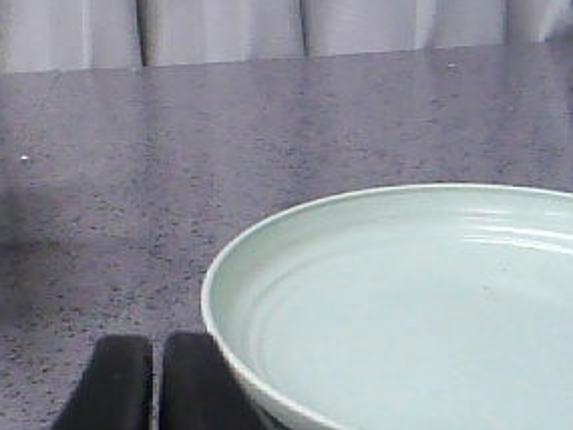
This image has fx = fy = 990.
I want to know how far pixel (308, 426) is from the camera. 30.3 centimeters.
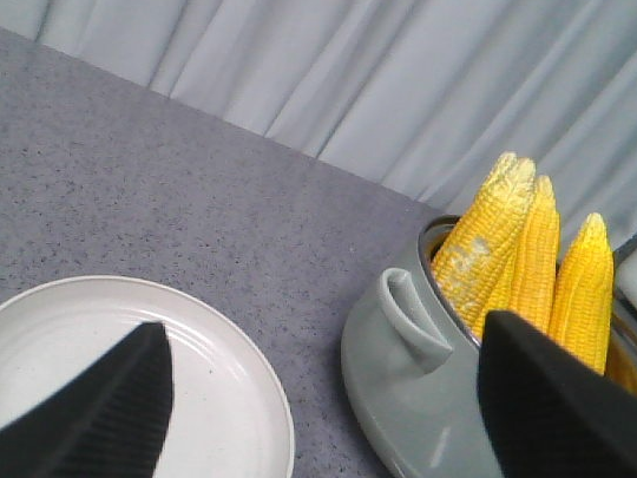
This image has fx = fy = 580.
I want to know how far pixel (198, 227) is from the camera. 54.9 centimeters.
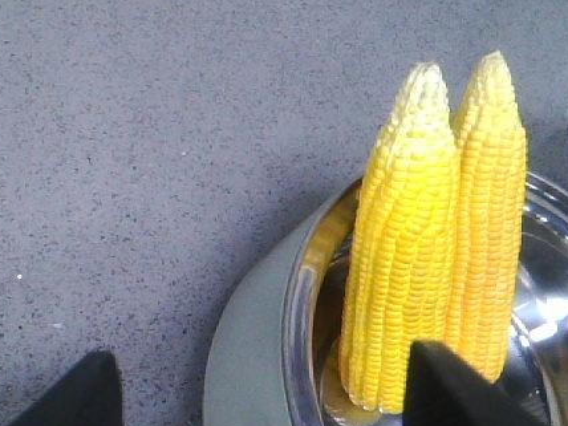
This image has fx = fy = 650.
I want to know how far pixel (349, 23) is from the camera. 58.7 centimeters.
